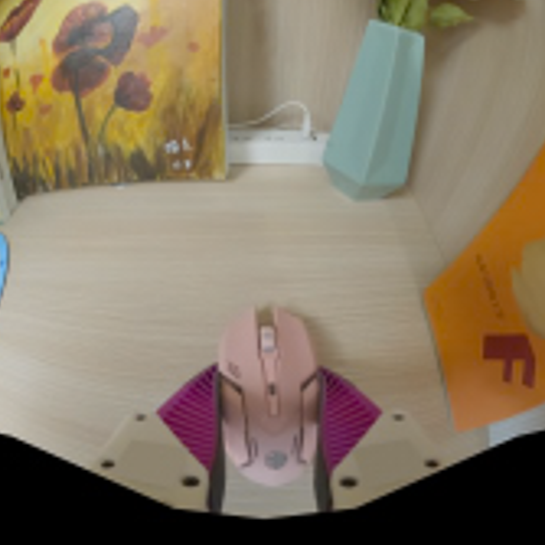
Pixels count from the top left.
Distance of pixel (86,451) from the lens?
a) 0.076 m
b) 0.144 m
b)
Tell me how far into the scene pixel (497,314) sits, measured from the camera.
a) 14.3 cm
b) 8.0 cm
a)
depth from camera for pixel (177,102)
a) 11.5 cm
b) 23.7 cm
b)
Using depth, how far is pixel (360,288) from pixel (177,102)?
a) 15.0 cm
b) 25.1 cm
b)
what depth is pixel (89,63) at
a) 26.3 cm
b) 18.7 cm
b)
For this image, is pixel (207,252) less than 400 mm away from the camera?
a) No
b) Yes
b)
